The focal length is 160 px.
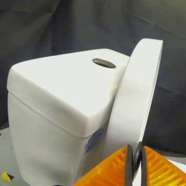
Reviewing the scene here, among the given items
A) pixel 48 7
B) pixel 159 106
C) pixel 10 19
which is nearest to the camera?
pixel 10 19

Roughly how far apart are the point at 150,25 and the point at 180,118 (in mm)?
815

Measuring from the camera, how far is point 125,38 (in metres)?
0.961

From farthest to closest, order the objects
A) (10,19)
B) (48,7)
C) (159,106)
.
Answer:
1. (159,106)
2. (48,7)
3. (10,19)

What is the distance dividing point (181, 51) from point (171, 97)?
0.380m

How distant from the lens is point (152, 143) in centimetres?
126.9

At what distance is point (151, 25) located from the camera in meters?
0.891

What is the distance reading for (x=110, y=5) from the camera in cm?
89.0

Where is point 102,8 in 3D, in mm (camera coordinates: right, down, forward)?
(28, -601, 909)

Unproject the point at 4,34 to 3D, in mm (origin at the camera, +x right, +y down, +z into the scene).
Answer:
(-518, -332, 748)

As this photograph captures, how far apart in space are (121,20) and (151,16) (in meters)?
0.195

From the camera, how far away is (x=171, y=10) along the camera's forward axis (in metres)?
0.817

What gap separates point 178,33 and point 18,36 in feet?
3.278

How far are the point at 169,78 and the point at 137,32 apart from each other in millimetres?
410

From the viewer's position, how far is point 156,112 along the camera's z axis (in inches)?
44.26

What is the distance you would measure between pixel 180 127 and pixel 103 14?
43.70 inches

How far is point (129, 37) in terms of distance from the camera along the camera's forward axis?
95.2 centimetres

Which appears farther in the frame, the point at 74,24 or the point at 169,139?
the point at 169,139

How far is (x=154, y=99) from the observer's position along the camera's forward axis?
1.088 m

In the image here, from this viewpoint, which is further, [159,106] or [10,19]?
[159,106]

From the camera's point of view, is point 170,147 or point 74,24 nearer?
point 74,24

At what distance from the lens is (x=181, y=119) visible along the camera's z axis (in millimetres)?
1107

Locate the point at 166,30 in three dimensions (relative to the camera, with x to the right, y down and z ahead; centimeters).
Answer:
(44.8, -44.9, 88.1)
